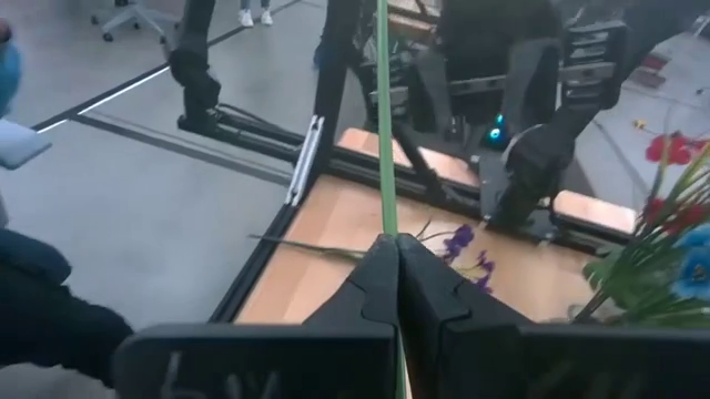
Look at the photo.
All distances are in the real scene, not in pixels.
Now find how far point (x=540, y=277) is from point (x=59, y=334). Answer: 840 mm
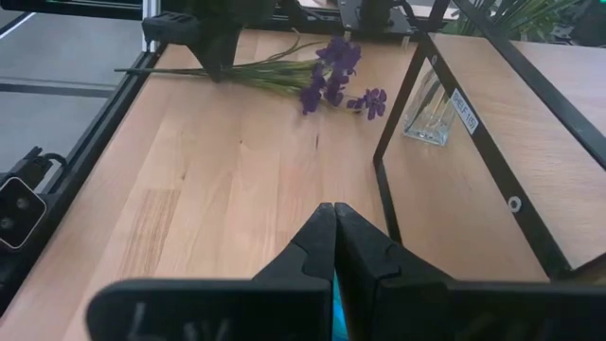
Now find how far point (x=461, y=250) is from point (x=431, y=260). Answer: 34 mm
